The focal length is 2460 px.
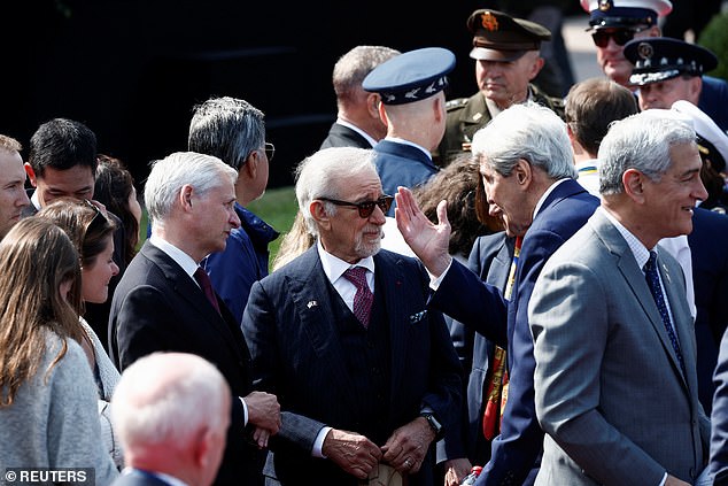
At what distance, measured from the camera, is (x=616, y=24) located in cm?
1609

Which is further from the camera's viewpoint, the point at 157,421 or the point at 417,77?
the point at 417,77

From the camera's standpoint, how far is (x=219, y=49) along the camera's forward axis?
83.9 ft

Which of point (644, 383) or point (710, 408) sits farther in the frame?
point (710, 408)

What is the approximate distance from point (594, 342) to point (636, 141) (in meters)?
0.81

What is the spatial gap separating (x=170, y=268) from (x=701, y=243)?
269 centimetres

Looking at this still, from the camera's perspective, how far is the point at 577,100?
1133 cm

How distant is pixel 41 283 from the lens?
7.71 metres

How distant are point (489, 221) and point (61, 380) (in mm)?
3109

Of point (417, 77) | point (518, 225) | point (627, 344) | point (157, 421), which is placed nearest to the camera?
point (157, 421)

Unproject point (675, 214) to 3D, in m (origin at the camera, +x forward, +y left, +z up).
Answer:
(8.09, -1.03, 0.09)

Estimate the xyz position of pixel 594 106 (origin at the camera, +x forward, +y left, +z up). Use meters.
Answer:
(11.24, -1.05, 0.62)

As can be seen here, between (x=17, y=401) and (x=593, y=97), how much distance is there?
455cm

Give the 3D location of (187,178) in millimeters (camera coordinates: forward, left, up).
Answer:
(9258, 663, 242)

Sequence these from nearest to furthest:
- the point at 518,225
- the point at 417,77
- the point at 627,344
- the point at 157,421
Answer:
the point at 157,421 < the point at 627,344 < the point at 518,225 < the point at 417,77

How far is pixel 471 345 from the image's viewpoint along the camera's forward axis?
10469mm

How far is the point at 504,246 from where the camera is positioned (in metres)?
9.95

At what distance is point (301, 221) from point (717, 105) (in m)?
5.85

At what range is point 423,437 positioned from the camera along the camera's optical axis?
934cm

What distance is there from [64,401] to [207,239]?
1907mm

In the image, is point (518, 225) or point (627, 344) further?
point (518, 225)

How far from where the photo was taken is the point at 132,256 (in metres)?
11.8

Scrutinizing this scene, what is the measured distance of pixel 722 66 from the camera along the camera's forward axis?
2856 cm
